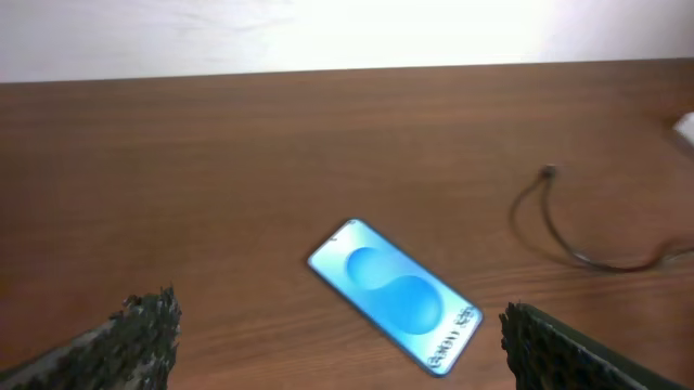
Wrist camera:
Operator: Which is nearer to the camera, would you say: point (394, 301) or point (360, 192)?
Robot: point (394, 301)
Operator: depth of point (185, 340)
I need it in centimeters. Roughly is fine.
Robot: 29
Operator: Is it the case that point (466, 50) lies farther from the camera than point (142, 126)?
Robot: yes
Operator: In this picture, how far from the camera is point (419, 225)? I need it in centimeters. Roughly is fine.
Robot: 38
